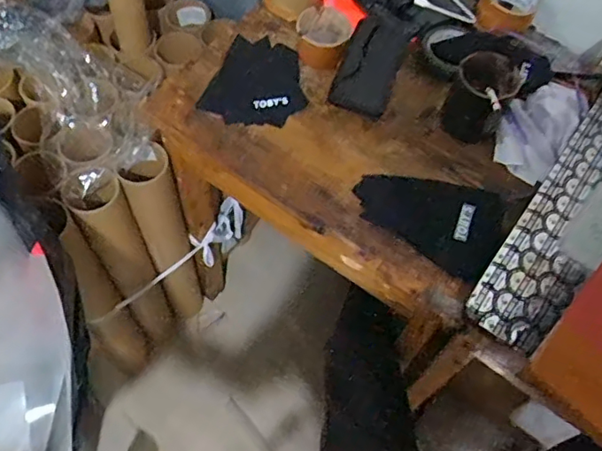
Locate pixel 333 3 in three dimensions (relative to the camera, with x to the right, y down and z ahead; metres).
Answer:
(0.050, -0.345, 0.868)

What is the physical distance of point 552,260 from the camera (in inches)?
26.23

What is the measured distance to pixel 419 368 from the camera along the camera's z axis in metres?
0.814

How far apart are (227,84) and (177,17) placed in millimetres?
342

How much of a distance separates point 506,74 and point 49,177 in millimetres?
658

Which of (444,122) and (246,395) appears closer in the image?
(444,122)

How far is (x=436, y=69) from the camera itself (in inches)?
31.75

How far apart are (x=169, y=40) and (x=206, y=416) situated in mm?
797

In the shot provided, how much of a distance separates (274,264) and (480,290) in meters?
0.947

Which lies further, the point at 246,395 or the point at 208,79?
the point at 246,395

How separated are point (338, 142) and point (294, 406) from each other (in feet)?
2.519

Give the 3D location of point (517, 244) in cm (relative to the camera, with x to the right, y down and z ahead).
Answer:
(26.0, 2.3, 67.3)

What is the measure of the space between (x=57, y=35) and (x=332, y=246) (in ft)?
1.787

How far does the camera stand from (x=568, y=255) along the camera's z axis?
2.199 feet

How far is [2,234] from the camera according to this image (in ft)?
2.291

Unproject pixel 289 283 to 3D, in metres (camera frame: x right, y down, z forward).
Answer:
(-0.031, 0.163, 1.571)

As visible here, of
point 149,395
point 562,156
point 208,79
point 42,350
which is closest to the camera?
point 42,350

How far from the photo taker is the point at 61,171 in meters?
0.840

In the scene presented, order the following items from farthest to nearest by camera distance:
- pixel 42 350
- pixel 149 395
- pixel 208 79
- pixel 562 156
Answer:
1. pixel 149 395
2. pixel 208 79
3. pixel 562 156
4. pixel 42 350

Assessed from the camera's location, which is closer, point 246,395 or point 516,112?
point 516,112

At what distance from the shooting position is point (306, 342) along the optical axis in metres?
1.373

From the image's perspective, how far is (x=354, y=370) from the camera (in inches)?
33.37

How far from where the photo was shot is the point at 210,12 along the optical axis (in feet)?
3.439
